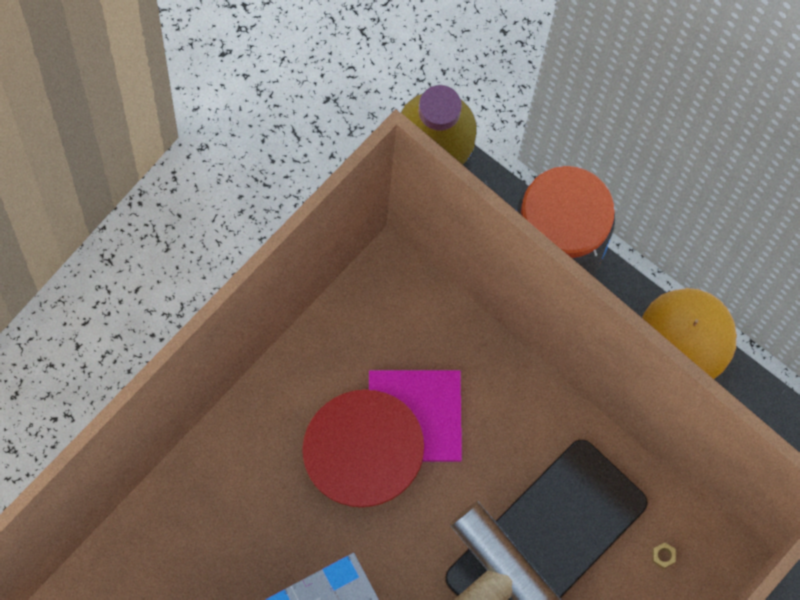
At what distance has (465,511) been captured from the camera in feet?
5.352

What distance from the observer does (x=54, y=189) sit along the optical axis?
7.206 ft

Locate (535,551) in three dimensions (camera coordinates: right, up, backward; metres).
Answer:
(0.100, -0.185, -1.677)

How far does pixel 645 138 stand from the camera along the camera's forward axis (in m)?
2.152

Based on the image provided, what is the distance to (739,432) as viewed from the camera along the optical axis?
1520 mm

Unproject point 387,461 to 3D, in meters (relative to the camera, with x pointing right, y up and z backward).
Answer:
(-0.009, -0.119, -1.682)

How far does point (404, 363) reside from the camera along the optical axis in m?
1.723

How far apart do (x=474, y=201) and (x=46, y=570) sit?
1.355 ft

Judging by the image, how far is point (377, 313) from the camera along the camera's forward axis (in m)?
1.733

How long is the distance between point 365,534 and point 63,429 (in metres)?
0.721

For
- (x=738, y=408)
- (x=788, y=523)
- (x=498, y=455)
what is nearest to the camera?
(x=738, y=408)

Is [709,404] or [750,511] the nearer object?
[709,404]

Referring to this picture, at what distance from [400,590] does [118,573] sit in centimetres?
20.7

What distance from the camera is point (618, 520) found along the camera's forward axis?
1.686m

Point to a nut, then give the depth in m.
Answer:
[669,550], 1.682 m

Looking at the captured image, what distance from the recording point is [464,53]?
8.088 feet

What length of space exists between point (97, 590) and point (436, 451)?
270 millimetres

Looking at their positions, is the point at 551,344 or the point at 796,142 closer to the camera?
the point at 551,344

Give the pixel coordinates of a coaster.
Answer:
(363, 448)
